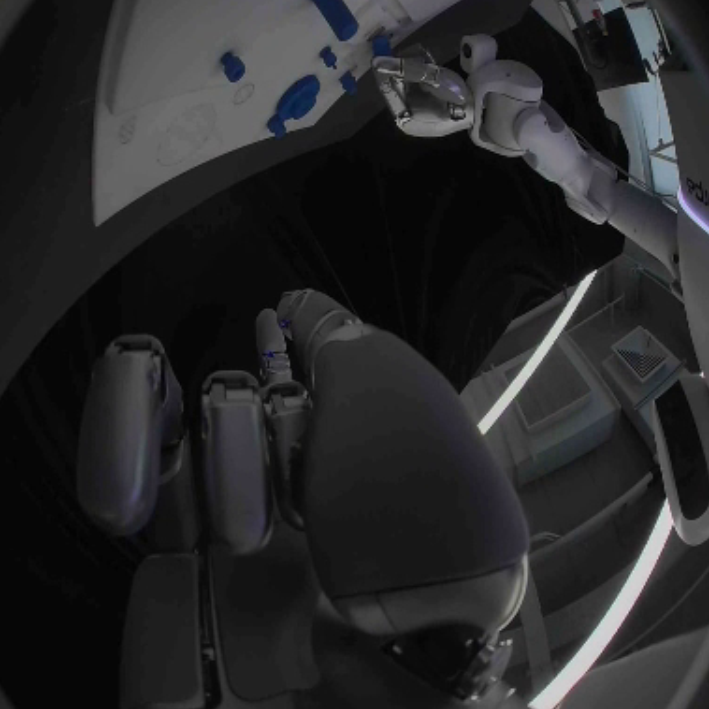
depth diff the point at [528, 412] - the point at [513, 270] (feet) = 3
distance camera to the point at [500, 384] (feet) = 7
closer to viewer the point at [519, 476] vs the point at [534, 279] = point at [534, 279]
the point at [543, 457] observed depth (feet) = 6
3D dist the point at [513, 270] to the point at [500, 384] (feet) = 5
spatial distance the point at [519, 476] to the point at [543, 457] (feet) = 1
